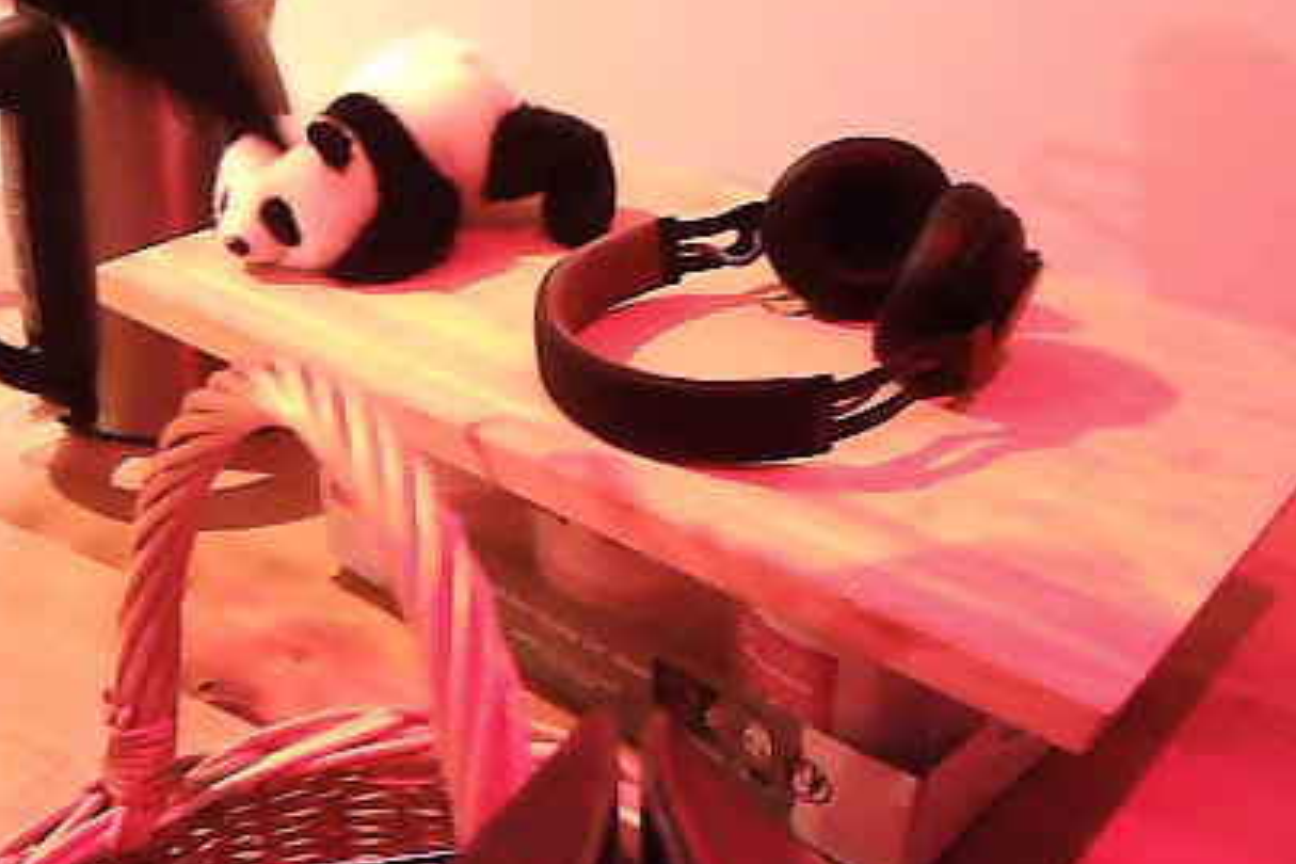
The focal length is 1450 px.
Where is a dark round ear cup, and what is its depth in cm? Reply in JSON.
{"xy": [849, 209], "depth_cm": 59.0}
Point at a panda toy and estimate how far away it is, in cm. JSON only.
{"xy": [424, 152], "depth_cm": 65.3}
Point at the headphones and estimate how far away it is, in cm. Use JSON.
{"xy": [961, 286], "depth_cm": 52.3}
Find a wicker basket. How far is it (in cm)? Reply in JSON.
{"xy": [337, 785], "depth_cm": 39.5}
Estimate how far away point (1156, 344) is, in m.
0.590
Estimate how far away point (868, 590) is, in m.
0.435
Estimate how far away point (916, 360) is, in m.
0.522
